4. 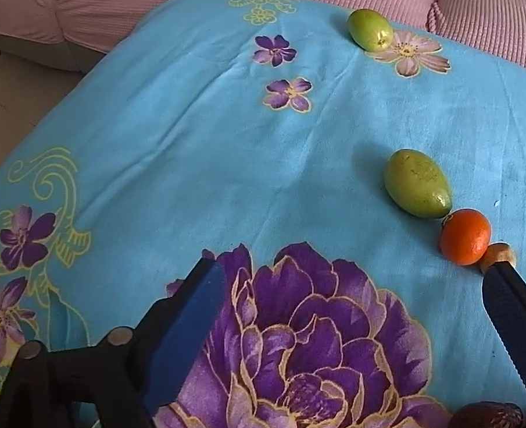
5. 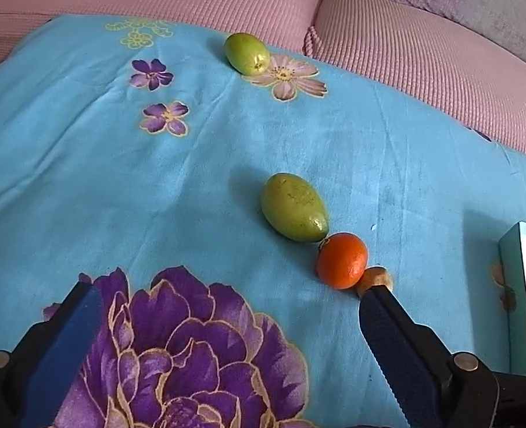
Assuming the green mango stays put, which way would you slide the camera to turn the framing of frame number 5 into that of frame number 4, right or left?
left
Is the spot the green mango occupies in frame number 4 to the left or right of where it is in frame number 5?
right
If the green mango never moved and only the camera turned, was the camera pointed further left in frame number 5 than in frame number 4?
no
